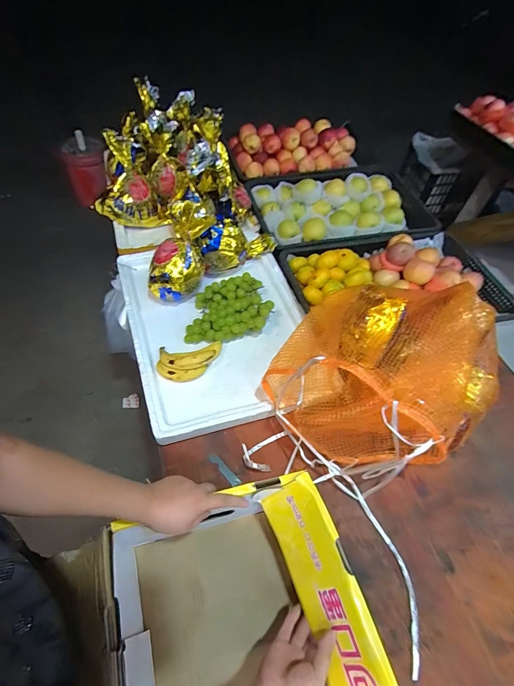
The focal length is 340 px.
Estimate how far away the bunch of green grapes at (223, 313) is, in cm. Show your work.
Opposite edges: (185, 331), (274, 304)
Real size ≈ 23.9 cm
Size in pixels = sqrt((274 - 185)^2 + (331 - 304)^2) = 93 px
Distance from the camera = focal length * real size / size in pixels = 340 * 23.9 / 93 = 87.4 cm
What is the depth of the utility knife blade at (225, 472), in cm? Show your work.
Opposite edges: (210, 453), (238, 485)
Real size ≈ 9.0 cm
Size in pixels = sqrt((238 - 210)^2 + (485 - 453)^2) = 43 px
Distance from the camera = focal length * real size / size in pixels = 340 * 9.0 / 43 = 71.2 cm
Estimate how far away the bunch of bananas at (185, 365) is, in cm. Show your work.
Opposite edges: (157, 361), (219, 355)
Real size ≈ 14.7 cm
Size in pixels = sqrt((219 - 157)^2 + (361 - 355)^2) = 62 px
Distance from the camera = focal length * real size / size in pixels = 340 * 14.7 / 62 = 80.6 cm
